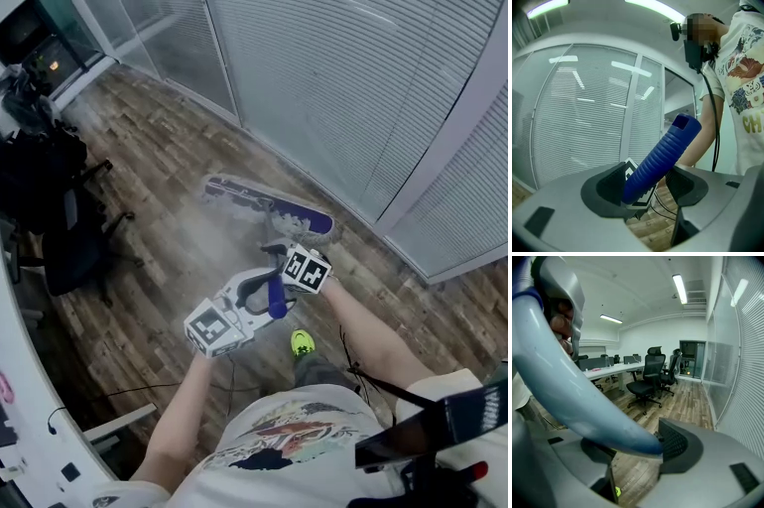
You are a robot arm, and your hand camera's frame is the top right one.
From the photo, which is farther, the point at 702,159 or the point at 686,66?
the point at 686,66

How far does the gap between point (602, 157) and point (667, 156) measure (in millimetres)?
837

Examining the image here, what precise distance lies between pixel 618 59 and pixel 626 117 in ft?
2.986

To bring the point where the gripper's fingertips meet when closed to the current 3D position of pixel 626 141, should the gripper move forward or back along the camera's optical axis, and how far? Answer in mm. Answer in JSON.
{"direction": "forward", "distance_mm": 711}

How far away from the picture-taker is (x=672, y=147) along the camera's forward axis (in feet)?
0.233

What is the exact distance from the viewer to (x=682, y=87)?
236.6 centimetres

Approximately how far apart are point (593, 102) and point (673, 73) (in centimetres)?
156.7

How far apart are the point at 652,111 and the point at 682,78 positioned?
1242 mm

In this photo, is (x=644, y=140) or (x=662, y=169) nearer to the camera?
(x=662, y=169)

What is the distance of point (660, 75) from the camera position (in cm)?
109.5

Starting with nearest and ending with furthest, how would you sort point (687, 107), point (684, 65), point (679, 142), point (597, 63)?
point (679, 142) → point (597, 63) → point (684, 65) → point (687, 107)

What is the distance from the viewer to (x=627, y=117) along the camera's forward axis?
85.0 centimetres

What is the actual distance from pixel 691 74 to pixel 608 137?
7.815 feet

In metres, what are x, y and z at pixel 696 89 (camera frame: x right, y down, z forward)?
(1.367, -0.862, 1.332)

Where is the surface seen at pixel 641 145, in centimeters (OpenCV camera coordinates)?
(4.3, 23.6, 88.0)

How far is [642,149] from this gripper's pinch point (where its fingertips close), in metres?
0.805

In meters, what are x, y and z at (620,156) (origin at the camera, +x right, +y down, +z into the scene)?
(-0.201, 0.334, 0.783)

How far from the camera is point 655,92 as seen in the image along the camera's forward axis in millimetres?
1022

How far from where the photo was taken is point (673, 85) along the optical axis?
9.497 ft

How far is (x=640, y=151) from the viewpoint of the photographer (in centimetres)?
86.7

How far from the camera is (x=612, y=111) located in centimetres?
81.1

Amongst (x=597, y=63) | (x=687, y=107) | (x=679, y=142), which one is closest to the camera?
(x=679, y=142)

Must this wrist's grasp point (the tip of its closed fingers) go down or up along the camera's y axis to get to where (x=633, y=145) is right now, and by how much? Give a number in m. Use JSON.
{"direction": "down", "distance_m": 0.174}

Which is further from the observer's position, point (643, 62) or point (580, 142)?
point (643, 62)

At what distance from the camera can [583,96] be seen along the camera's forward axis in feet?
2.377

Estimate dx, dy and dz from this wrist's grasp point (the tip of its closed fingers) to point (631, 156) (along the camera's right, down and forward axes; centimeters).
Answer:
(-9.9, 30.5, 71.8)

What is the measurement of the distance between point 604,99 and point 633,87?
0.394 m
